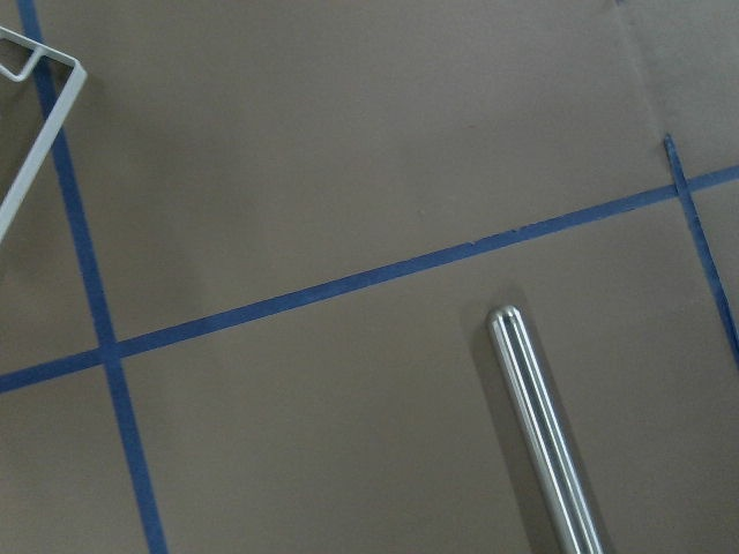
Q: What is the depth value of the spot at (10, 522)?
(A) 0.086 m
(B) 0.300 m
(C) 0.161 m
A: (B) 0.300 m
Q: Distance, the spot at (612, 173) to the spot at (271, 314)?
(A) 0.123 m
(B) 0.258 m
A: (B) 0.258 m
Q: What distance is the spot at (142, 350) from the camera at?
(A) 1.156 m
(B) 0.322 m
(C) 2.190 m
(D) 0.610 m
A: (B) 0.322 m
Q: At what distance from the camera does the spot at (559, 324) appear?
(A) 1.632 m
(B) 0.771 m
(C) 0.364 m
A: (C) 0.364 m
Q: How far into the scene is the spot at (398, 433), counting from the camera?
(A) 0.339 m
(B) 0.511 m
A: (A) 0.339 m
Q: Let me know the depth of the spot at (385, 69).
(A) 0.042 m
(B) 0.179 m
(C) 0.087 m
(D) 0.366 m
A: (D) 0.366 m
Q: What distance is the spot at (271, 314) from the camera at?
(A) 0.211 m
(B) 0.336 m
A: (B) 0.336 m
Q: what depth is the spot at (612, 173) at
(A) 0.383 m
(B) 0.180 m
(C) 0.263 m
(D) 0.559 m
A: (A) 0.383 m
